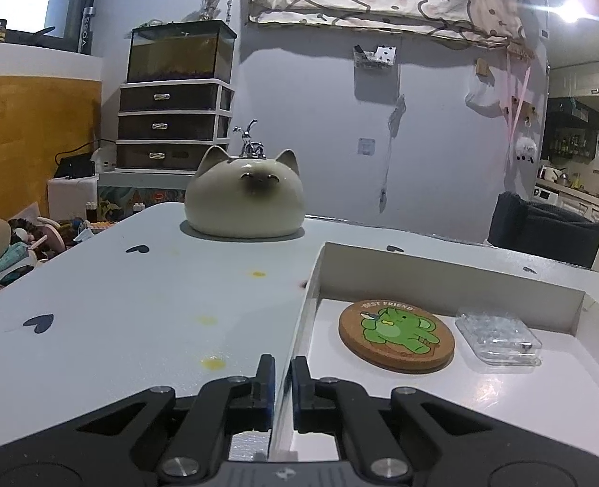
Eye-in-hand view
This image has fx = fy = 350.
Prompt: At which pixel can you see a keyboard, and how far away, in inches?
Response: I can't spot any keyboard.

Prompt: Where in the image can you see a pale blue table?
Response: (97, 297)

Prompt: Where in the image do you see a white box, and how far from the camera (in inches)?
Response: (451, 279), 12.8 inches

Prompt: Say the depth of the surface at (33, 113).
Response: 32.4 inches

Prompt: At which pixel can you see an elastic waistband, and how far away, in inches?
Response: I can't tell, because I don't see any elastic waistband.

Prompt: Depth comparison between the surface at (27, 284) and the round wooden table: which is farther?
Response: There isn't a round wooden table in this view.

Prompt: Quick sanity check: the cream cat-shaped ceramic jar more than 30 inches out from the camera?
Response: no

